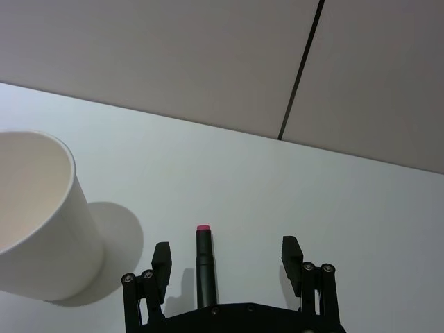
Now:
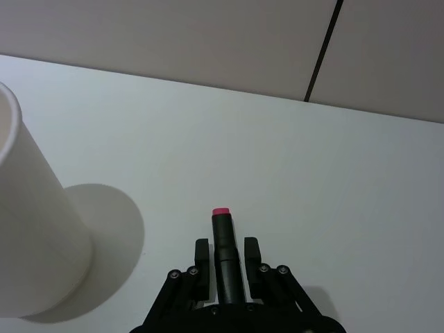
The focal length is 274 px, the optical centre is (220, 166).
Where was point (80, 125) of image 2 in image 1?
[94, 152]
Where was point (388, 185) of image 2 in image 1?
[338, 210]
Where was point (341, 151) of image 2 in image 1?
[303, 181]
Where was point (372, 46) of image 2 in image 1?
[326, 102]
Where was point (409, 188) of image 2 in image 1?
[354, 213]
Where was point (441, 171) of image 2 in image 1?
[380, 200]
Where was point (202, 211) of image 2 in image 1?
[189, 225]
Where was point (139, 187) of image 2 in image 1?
[140, 205]
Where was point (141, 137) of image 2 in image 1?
[143, 164]
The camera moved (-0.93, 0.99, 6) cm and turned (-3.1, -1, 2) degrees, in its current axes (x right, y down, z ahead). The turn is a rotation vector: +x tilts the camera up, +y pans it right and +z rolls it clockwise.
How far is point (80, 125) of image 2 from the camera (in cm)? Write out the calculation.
Match in image 1: (94, 152)
Lens distortion: small
Corrected for the turn = (94, 152) rotated by (3.1, 1, -2) degrees = (99, 142)
Shift in x = 99 - 80 = 19 px
Pixels from centre = 99 - 220 = -121 px
Depth = (focal length * move right - pixels from centre * move ahead) / shift = (274 * (-0.93) - (-121) * 6) / 19 = (-254.82 - (-726)) / 19 = 471.18 / 19 = 24.8 cm
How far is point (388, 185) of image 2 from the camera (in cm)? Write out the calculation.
Match in image 1: (338, 210)
Lens distortion: small
Corrected for the turn = (338, 210) rotated by (3.1, 1, -2) degrees = (344, 191)
Shift in x = 344 - 388 = -44 px
Pixels from centre = 344 - 220 = 124 px
Depth = (focal length * move right - pixels from centre * move ahead) / shift = (274 * (-0.93) - 124 * 6) / (-44) = (-254.82 - 744) / (-44) = -998.82 / (-44) = 22.7 cm
